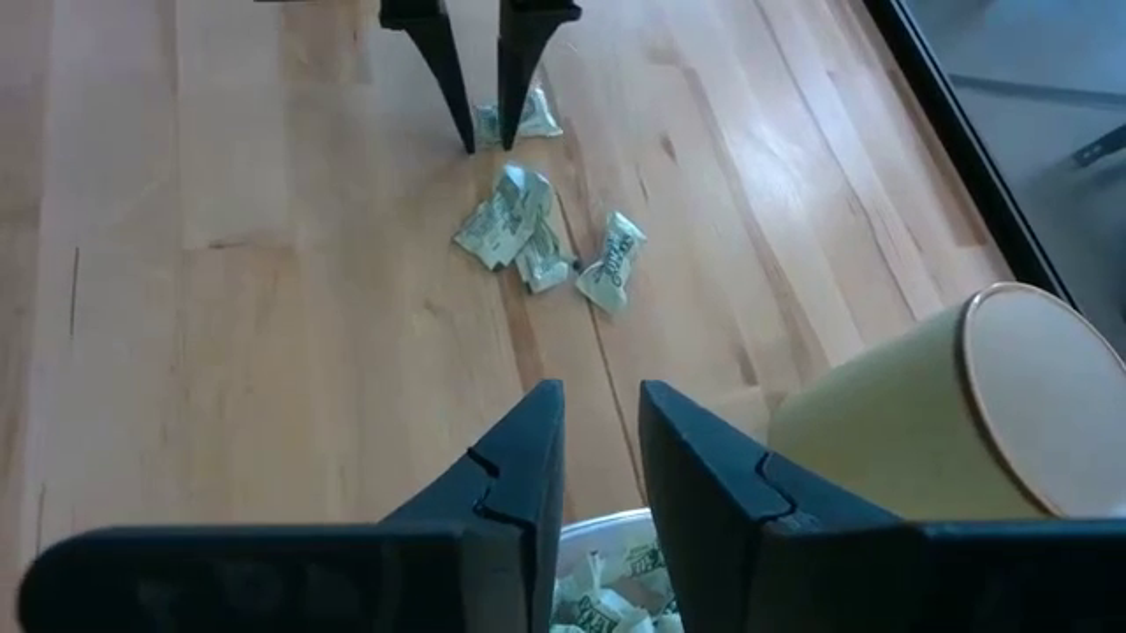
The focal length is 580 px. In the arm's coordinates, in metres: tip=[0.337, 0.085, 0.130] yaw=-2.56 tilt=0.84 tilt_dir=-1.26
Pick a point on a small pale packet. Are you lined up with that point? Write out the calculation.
Small pale packet: at (604, 278)
Spot straight below the gripper: (486, 502)
Gap right in the picture ≈ 0.052 m
Gap up in the picture ≈ 0.108 m
Picture right, in the arm's axes = (cos(yaw), sin(yaw)) = (cos(-2.56), sin(-2.56)) = (-0.836, -0.549)
Picture up, in the arm's axes = (-sin(yaw), cos(yaw)) = (0.549, -0.836)
Move = gap right × picture right + gap up × picture up = 0.052 × (-0.836, -0.549) + 0.108 × (0.549, -0.836) = (0.016, -0.119) m
Goal = tip + move = (0.337, 0.085) + (0.016, -0.119) = (0.353, -0.034) m
Distance to move = √(0.016² + (-0.119)²) = 0.120 m
Lined up (within 0.02 m)? 0.120 ≥ 0.02, so no
